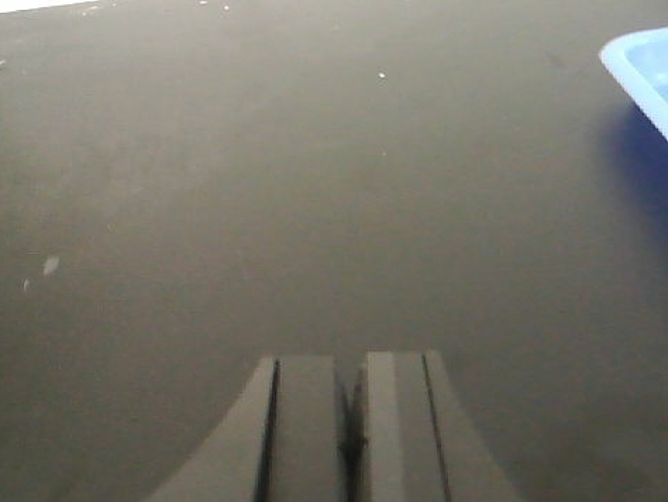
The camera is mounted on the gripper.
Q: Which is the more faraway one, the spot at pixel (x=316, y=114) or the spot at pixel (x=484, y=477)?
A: the spot at pixel (x=316, y=114)
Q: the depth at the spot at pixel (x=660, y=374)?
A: 0.265 m
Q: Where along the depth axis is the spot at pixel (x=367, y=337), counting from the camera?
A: 0.304 m
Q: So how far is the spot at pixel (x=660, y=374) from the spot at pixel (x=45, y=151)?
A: 0.416 m
